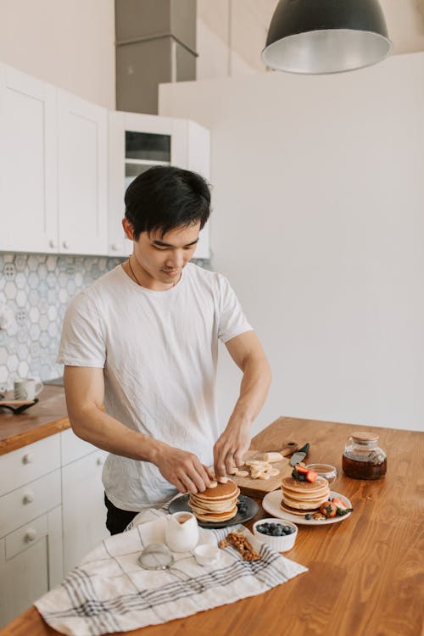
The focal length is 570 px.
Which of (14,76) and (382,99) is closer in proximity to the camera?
(14,76)

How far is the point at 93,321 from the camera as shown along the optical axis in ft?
4.97

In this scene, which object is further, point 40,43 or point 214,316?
point 40,43

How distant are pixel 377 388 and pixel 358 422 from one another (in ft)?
0.76

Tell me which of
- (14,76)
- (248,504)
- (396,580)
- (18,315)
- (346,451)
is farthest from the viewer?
(18,315)

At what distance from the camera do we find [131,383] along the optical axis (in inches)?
61.3

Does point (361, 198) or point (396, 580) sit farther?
point (361, 198)

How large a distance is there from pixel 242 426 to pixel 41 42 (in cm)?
242

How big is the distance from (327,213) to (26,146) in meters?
1.67

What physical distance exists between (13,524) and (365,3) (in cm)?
207

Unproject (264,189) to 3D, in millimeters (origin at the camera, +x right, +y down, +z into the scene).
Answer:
(310, -763, 3361)

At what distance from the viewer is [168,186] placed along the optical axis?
4.61 ft

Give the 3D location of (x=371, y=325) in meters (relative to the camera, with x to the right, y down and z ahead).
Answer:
(0.89, 0.04, 3.15)

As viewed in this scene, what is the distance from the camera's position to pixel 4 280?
2715 millimetres

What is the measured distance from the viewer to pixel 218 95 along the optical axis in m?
3.42

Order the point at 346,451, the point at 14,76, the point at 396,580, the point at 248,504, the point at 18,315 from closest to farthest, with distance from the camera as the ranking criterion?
the point at 396,580
the point at 248,504
the point at 346,451
the point at 14,76
the point at 18,315

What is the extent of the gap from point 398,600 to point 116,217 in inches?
93.8

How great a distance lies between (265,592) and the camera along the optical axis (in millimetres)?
1020

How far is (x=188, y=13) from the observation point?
3676 millimetres

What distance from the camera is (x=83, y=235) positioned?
2775mm

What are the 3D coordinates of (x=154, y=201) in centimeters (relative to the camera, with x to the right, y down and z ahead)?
(-14, -29, 140)

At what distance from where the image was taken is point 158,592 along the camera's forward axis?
39.8 inches

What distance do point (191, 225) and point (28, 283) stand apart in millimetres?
1667
